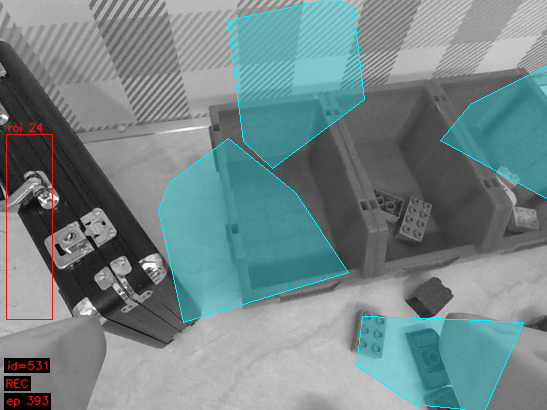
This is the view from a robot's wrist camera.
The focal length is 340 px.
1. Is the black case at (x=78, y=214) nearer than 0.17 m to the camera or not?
no
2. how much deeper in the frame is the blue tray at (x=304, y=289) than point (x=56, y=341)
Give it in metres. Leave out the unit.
0.307
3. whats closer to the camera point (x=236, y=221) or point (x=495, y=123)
point (x=236, y=221)
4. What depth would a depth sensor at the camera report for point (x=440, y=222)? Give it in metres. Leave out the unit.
0.471
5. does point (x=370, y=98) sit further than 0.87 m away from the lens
no
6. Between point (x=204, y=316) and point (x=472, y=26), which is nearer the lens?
point (x=204, y=316)
